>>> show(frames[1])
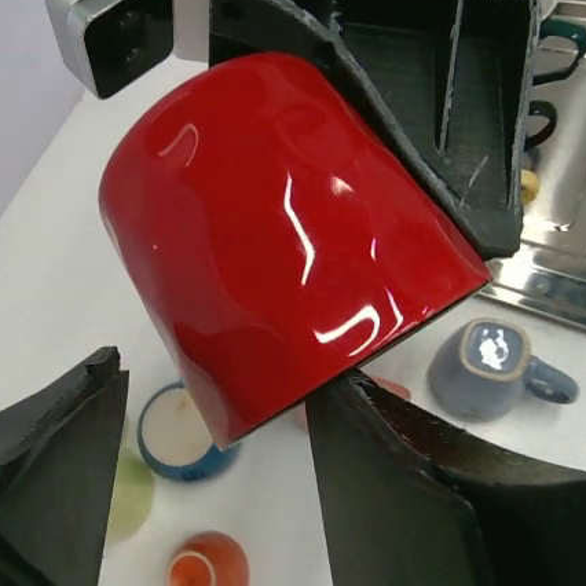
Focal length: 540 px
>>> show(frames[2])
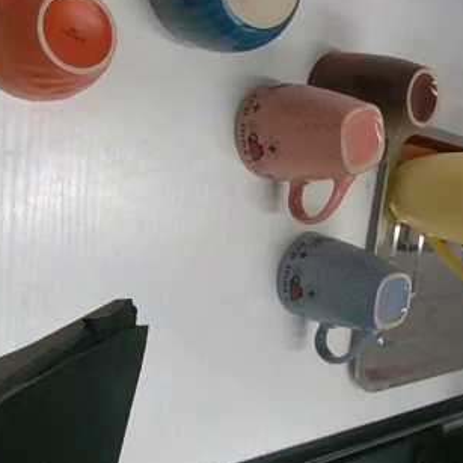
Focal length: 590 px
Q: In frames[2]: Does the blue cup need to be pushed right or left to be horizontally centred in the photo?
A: left
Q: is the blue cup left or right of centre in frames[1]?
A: left
